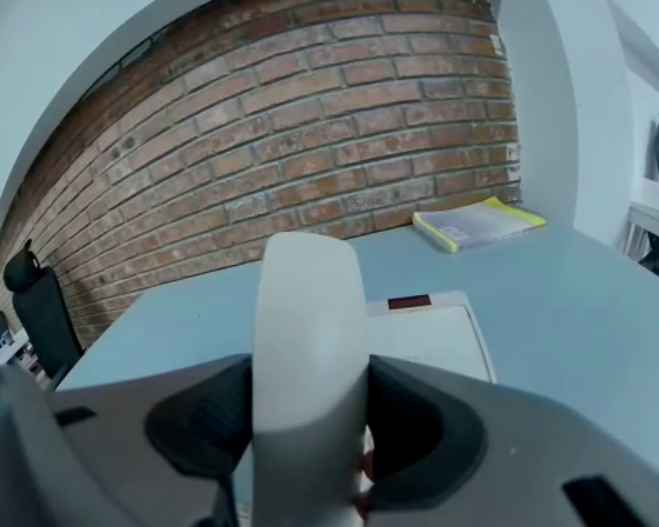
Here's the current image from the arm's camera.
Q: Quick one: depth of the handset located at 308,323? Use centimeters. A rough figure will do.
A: 8
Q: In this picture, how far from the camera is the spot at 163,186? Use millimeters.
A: 452
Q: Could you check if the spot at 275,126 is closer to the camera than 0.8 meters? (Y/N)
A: Y
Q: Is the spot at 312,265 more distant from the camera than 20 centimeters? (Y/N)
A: N
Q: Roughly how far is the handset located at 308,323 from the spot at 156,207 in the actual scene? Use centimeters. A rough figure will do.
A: 66
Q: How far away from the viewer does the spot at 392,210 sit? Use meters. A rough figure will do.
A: 0.52
